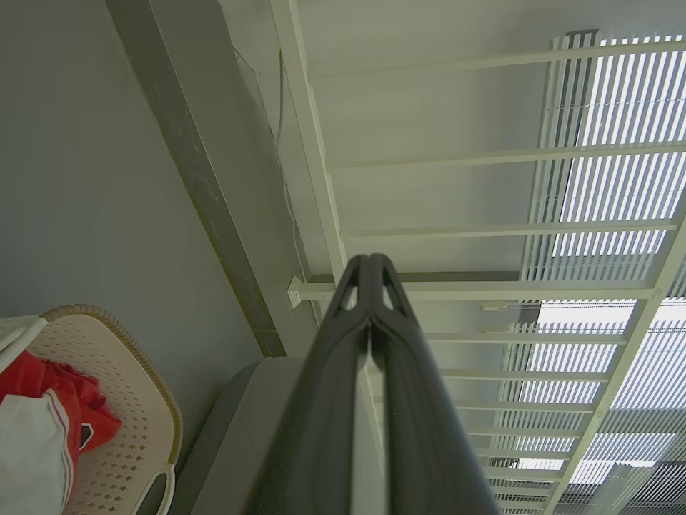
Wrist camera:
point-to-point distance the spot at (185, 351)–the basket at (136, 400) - 23.9 cm
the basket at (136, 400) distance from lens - 46.7 cm
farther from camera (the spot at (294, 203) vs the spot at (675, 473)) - the spot at (675, 473)
